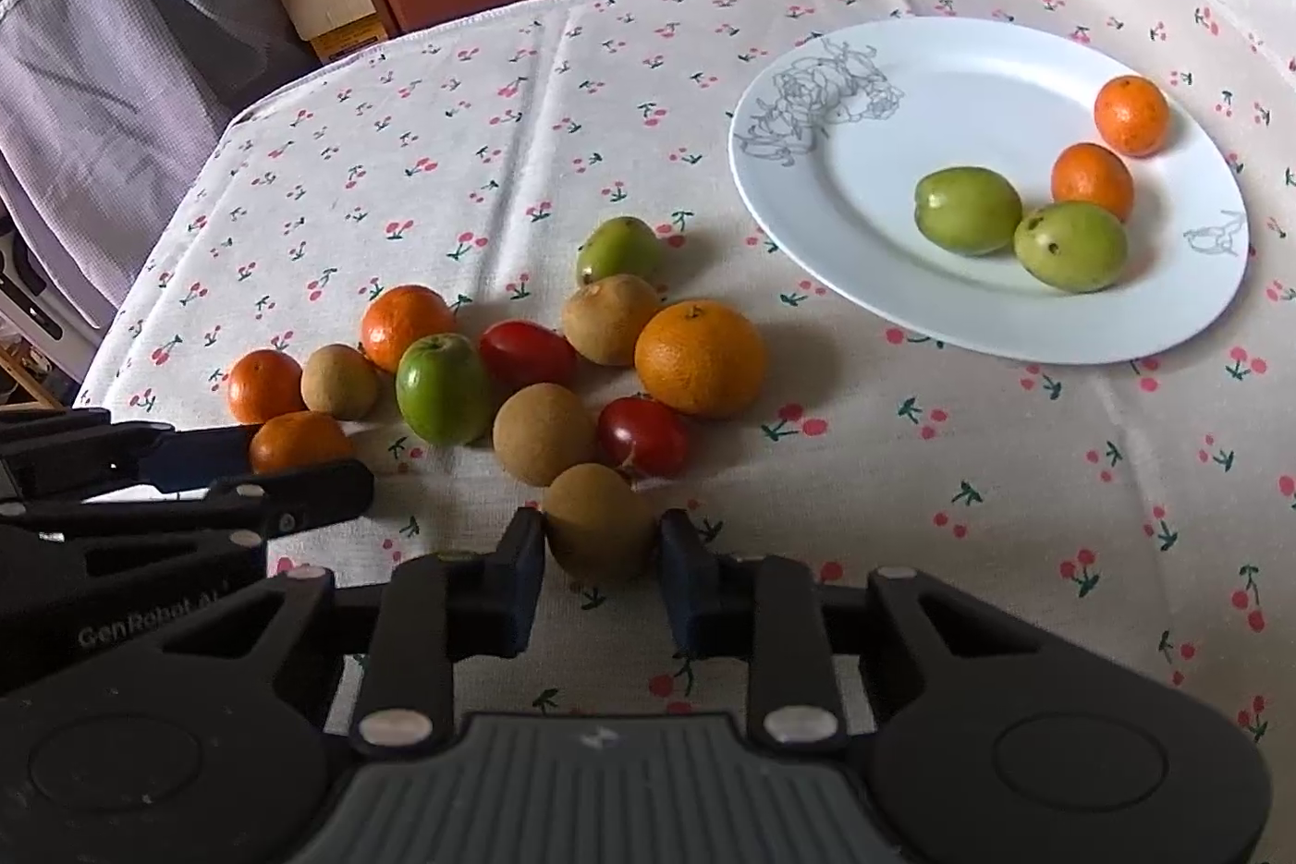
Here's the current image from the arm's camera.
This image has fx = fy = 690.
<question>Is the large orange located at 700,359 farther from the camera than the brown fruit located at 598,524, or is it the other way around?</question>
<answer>the large orange</answer>
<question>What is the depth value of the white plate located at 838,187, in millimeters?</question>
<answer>roughly 225 millimeters</answer>
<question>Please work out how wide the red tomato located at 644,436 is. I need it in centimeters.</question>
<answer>roughly 2.4 centimeters</answer>
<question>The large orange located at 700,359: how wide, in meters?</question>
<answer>roughly 0.035 meters</answer>
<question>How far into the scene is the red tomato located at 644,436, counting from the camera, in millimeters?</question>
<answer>roughly 174 millimeters</answer>
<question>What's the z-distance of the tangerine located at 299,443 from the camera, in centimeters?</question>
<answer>roughly 19.1 centimeters</answer>
